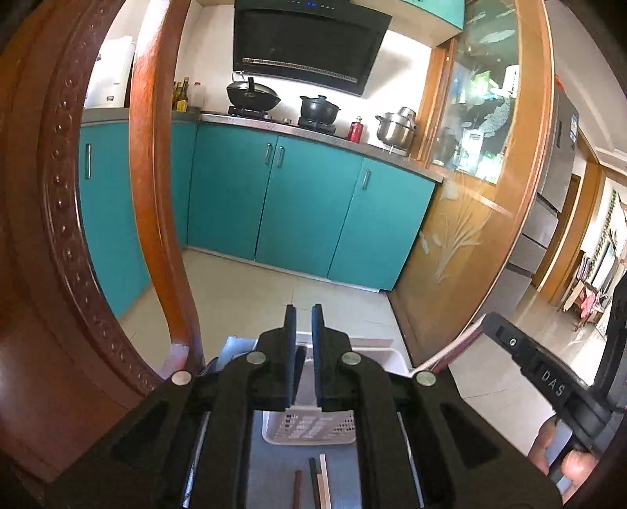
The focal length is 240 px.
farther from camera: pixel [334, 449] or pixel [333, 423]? Pixel [334, 449].
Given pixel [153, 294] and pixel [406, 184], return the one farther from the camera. Pixel [406, 184].
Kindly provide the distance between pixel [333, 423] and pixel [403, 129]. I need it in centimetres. Approx. 155.6 cm.
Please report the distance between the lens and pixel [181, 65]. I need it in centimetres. Approx. 121.5 cm.
